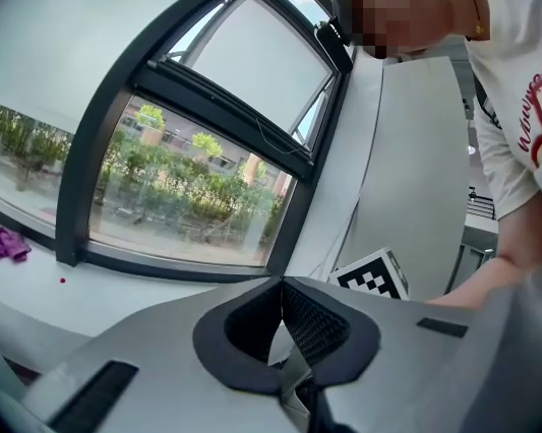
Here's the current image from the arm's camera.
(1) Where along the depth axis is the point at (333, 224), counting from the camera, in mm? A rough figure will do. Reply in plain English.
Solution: 678 millimeters from the camera.
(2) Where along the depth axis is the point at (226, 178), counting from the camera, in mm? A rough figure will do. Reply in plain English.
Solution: 670 millimeters from the camera.
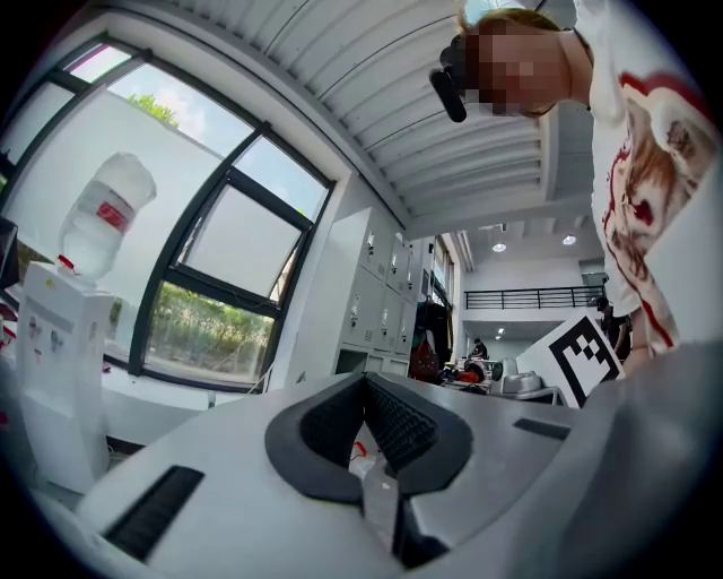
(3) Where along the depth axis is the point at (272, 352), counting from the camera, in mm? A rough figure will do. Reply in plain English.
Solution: 1203 millimeters from the camera.
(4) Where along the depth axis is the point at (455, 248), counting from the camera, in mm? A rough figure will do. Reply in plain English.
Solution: 6066 millimeters from the camera.
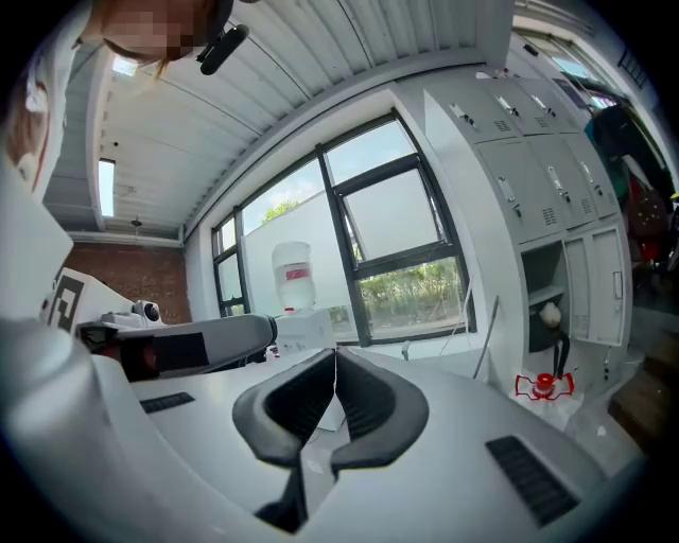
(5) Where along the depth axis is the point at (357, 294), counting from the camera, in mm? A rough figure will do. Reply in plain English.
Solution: 1412 millimeters from the camera.
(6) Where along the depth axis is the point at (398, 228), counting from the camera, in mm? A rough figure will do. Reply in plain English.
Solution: 1410 millimeters from the camera.
